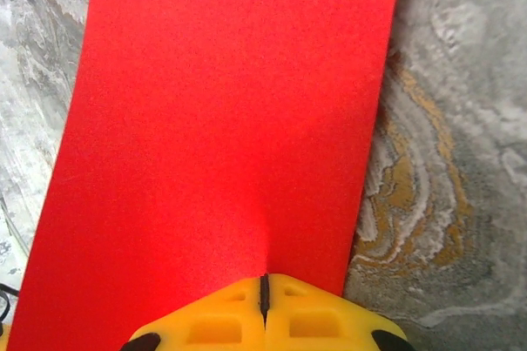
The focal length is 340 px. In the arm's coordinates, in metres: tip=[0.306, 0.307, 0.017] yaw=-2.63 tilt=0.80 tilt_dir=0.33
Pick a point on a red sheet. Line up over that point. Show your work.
Red sheet: at (213, 153)
Going straight down, the gripper lands at: (272, 288)
Gap right in the picture ~ -0.011 m
Gap up in the picture ~ 0.039 m
Picture right, in the arm's axes = (cos(yaw), sin(yaw)) = (cos(-2.63), sin(-2.63)) = (-0.872, -0.490)
Picture up, in the arm's axes = (-sin(yaw), cos(yaw)) = (0.490, -0.872)
Move = gap right * picture right + gap up * picture up = -0.011 * (-0.872, -0.490) + 0.039 * (0.490, -0.872) = (0.029, -0.029) m
Target = tip + move = (0.306, 0.307) + (0.029, -0.029) = (0.335, 0.278) m
Length of the move = sqrt(0.029**2 + (-0.029)**2) = 0.041 m
Lined up to begin with (within 0.02 m)? 0.041 >= 0.02, so no
